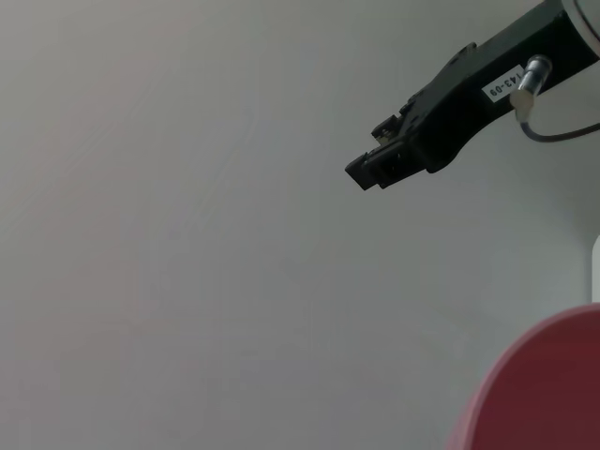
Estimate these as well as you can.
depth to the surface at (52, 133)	49.4 centimeters.
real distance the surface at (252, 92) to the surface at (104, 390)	33.6 centimeters.
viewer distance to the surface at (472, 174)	61.6 centimeters.
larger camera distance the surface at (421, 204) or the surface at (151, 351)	The surface at (421, 204).
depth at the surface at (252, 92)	59.4 centimeters.
